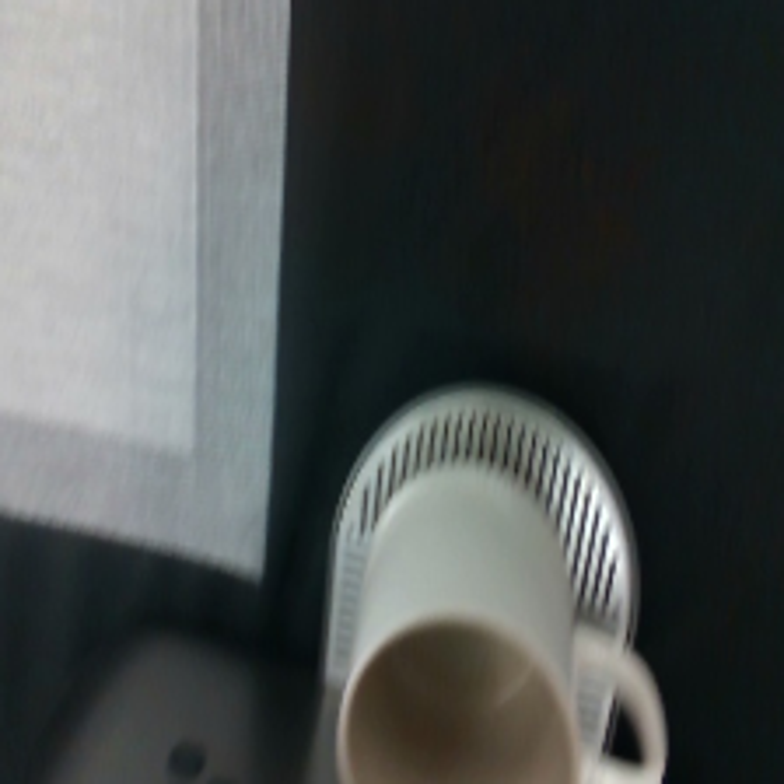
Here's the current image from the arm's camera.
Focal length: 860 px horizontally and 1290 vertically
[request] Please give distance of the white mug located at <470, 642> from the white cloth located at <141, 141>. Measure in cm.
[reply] 22.5 centimetres
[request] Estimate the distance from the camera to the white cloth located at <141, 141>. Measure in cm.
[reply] 40.7 centimetres
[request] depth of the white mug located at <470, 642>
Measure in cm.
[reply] 42.3 centimetres
